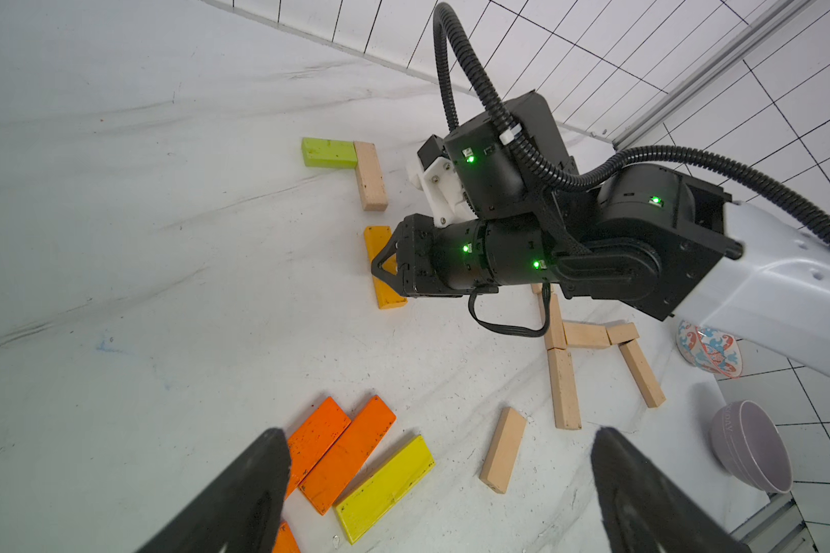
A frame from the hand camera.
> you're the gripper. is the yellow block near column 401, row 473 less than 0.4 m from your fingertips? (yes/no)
yes
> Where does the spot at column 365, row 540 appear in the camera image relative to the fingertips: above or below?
below
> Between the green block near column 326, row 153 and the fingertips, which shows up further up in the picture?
the green block near column 326, row 153
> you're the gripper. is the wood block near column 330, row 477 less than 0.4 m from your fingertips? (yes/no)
yes
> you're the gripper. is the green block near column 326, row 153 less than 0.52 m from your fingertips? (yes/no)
yes
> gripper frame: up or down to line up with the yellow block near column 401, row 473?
down
